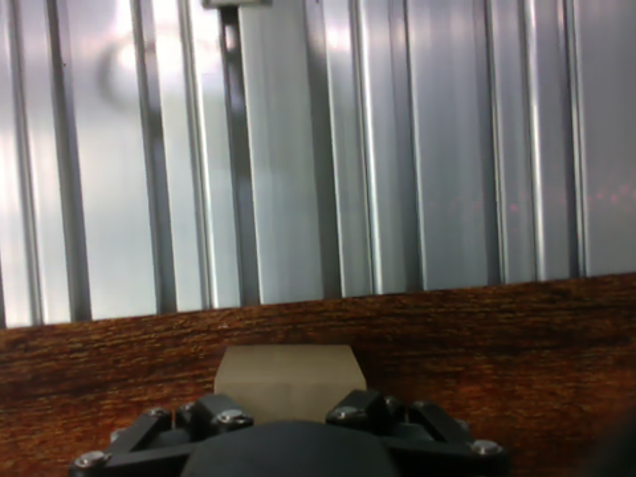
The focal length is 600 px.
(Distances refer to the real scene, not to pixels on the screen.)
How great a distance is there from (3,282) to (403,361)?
19.4 cm

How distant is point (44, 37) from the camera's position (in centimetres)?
27.6

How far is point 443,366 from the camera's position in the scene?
0.965ft

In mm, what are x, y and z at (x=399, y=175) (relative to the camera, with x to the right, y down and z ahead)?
(39, -30, 290)

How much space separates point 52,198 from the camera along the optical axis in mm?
279

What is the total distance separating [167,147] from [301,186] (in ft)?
0.217

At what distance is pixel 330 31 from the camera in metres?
0.284

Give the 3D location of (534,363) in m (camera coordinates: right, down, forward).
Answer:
(0.106, 0.061, 0.297)

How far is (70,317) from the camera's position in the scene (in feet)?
0.927

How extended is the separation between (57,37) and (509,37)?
21.3 centimetres

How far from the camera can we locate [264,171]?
28.6 centimetres

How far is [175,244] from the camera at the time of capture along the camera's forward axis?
28.5 centimetres

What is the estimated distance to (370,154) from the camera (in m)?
0.289

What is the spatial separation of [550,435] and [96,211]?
246mm

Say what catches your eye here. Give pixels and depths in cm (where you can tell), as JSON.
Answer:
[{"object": "block", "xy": [286, 375]}, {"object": "table", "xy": [562, 358], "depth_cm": 29.8}]
